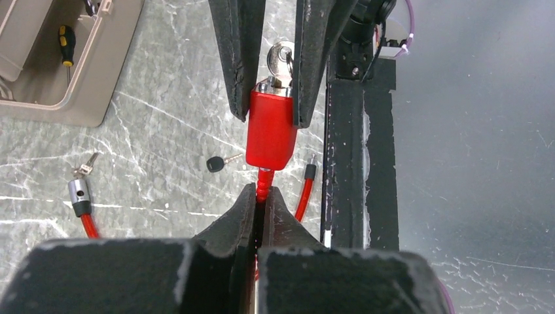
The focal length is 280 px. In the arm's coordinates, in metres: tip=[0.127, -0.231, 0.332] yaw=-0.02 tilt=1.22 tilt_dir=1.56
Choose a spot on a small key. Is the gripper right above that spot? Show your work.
Small key: pixel (216, 161)
Spot straight below the gripper: (265, 191)
Gap right in the image ~ -0.105 m
Gap up in the image ~ 0.120 m
Image right, in the arm's axes = (cos(yaw), sin(yaw)) = (cos(-0.02), sin(-0.02)) = (1.000, -0.020)
Image up, in the arm's axes = (-sin(yaw), cos(yaw)) = (0.020, 1.000)
Move = gap right * image right + gap up * image up = -0.105 * (1.000, -0.020) + 0.120 * (0.020, 1.000) = (-0.103, 0.122) m
New position = tip + move = (0.127, -0.231) + (-0.103, 0.122) = (0.024, -0.109) m
Length of the move = sqrt((-0.103)**2 + 0.122**2) = 0.160 m
Lined up (within 0.02 m)? 0.160 >= 0.02, so no
